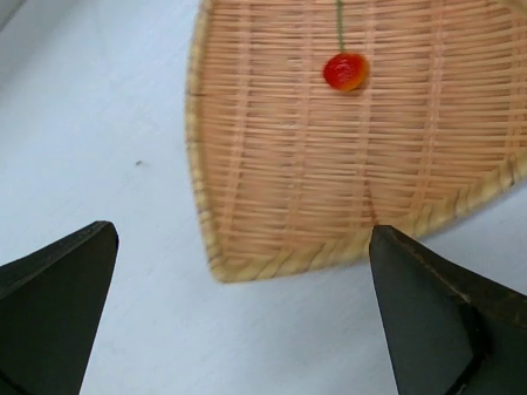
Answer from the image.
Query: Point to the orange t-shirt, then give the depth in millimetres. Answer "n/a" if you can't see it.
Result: n/a
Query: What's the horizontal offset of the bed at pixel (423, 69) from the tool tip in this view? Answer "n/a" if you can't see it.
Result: n/a
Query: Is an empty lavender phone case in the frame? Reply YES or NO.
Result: NO
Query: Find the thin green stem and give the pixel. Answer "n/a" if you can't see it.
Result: (339, 20)
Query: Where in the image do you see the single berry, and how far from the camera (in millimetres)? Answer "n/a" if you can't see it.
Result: (347, 72), 269mm
